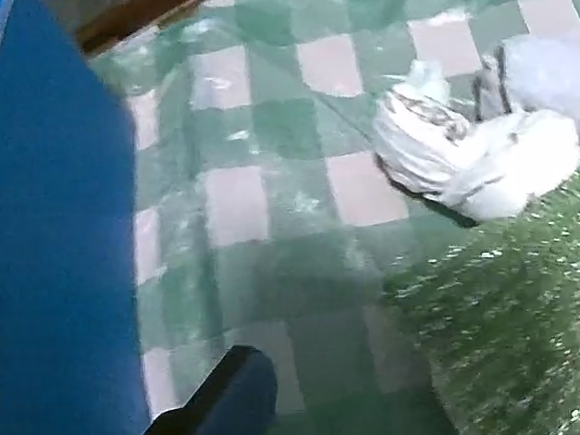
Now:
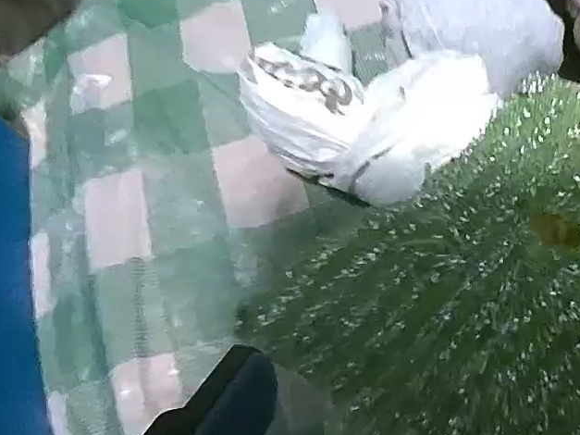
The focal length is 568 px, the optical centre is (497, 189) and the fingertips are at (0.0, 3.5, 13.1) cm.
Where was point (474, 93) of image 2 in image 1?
[567, 144]
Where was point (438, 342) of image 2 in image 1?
[541, 315]
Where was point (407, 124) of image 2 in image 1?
[513, 161]
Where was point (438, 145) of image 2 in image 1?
[535, 179]
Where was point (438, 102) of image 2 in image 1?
[538, 146]
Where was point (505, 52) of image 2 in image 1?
out of view
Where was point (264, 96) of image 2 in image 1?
[400, 124]
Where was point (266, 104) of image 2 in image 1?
[401, 130]
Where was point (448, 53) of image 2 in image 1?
[548, 111]
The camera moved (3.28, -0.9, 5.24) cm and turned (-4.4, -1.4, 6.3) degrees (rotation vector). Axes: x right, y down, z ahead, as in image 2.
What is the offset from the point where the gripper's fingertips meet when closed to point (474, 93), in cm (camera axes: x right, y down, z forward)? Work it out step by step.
In image 1: (567, 144)
Lens distortion: small
Corrected for the turn = (567, 144) rotated by (4.4, 1.4, -6.3) degrees = (574, 91)
Disparity in x = 574 - 474 = 100 px
Pixels from centre = 574 - 497 = 77 px
Depth = (focal length * move right - pixels from centre * move ahead) / disparity = (568 * 3.28 - 77 * 5.24) / 100 = (1863.04 - 403.48) / 100 = 1459.56 / 100 = 14.6 cm
Right of the camera = (x - centre x) * depth / focal length = (474 - 497) * 14.6 / 568 = -0.6 cm
Down from the camera = (y - centre y) * depth / focal length = (93 - 189) * 14.6 / 568 = -2.5 cm
From the fingertips = (right, down, depth) - fingertips = (-0.6, -2.5, 14.6) - (0.0, 3.5, 13.1) = (-0.6, -6.0, 1.5) cm
Would the fingertips close on that exact spot? no
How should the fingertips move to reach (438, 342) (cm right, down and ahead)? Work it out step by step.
In image 1: (541, 315)
Lens distortion: small
Corrected for the turn = (541, 315) rotated by (4.4, 1.4, -6.3) degrees = (565, 264)
Disparity in x = 565 - 438 = 127 px
Pixels from centre = 565 - 497 = 68 px
Depth = (focal length * move right - pixels from centre * move ahead) / disparity = (568 * 3.28 - 68 * 5.24) / 127 = (1863.04 - 356.32) / 127 = 1506.72 / 127 = 11.9 cm
Right of the camera = (x - centre x) * depth / focal length = (438 - 497) * 11.9 / 568 = -1.2 cm
Down from the camera = (y - centre y) * depth / focal length = (342 - 189) * 11.9 / 568 = 3.2 cm
From the fingertips = (right, down, depth) - fingertips = (-1.2, 3.2, 11.9) - (0.0, 3.5, 13.1) = (-1.2, -0.3, -1.2) cm
Would the fingertips close on that exact spot? yes
